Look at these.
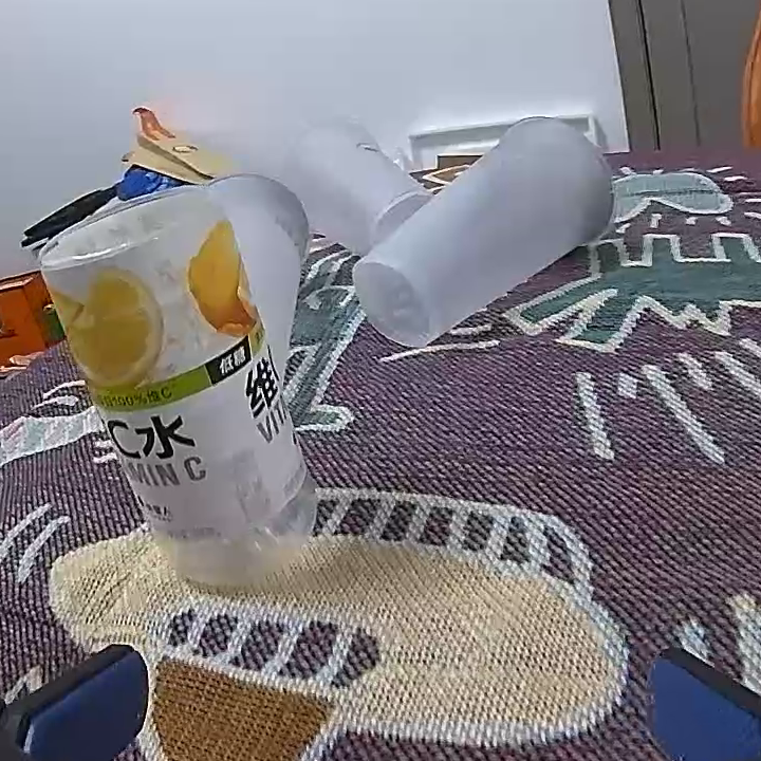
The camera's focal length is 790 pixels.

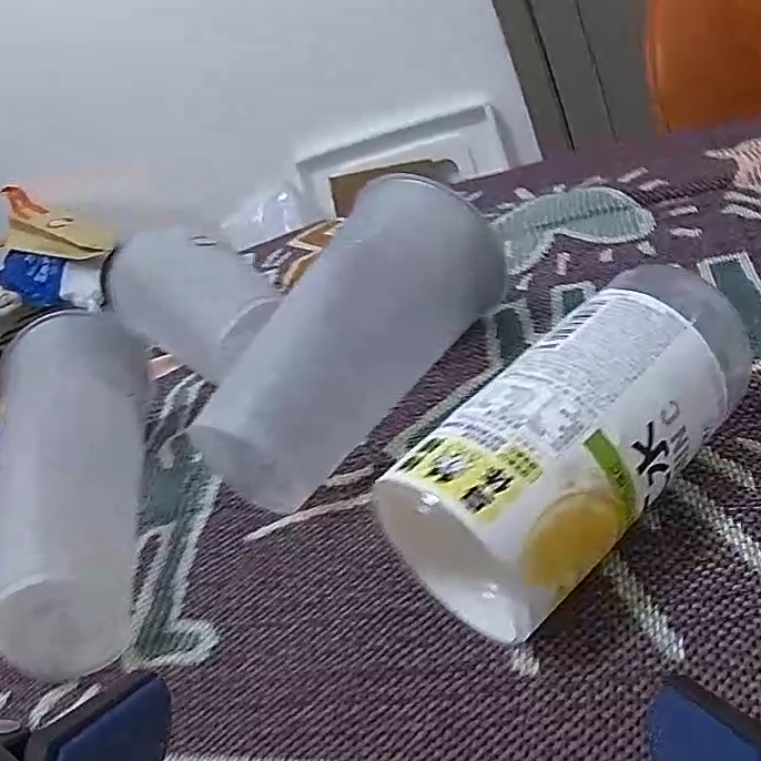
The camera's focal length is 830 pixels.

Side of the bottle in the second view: right.
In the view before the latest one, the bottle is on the left.
